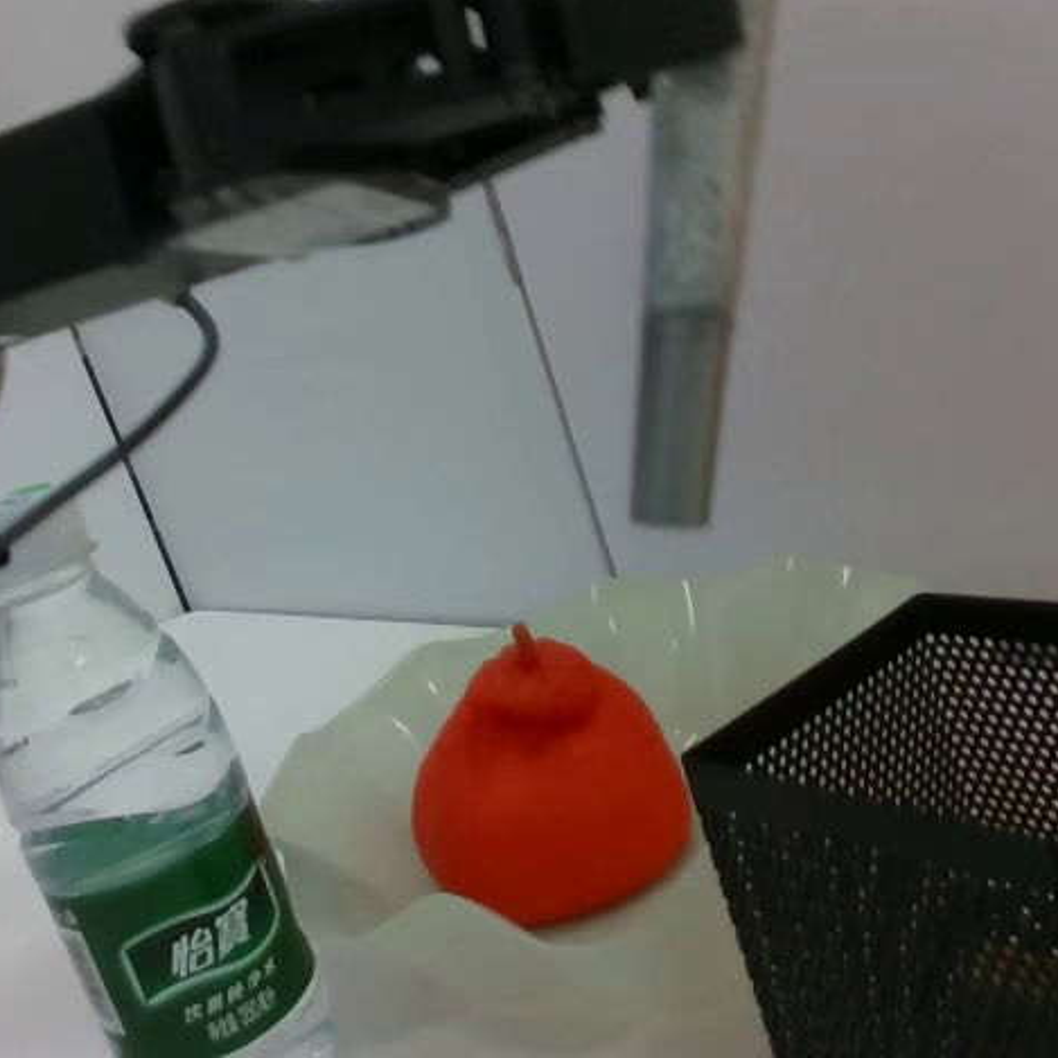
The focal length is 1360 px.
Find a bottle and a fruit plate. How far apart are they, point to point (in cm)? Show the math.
Bottle: at (152, 860), depth ≈ 34.0 cm
Fruit plate: at (416, 957), depth ≈ 33.9 cm
Gap across the image ≈ 7.0 cm
Depth gap = 34.0 - 33.9 = 0.1 cm
Distance = sqrt(gap across the image^2 + depth gap^2) = sqrt(7.0^2 + 0.1^2) = 7.0 cm
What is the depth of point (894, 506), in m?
0.488
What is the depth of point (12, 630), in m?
0.339
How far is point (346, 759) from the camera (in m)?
0.459
